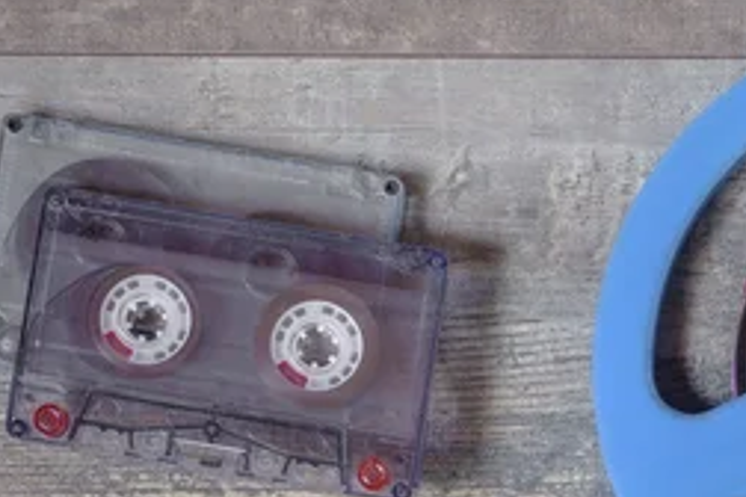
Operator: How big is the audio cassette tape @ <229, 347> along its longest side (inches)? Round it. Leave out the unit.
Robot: 4
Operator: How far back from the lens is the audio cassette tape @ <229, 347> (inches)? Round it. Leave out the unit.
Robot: 29
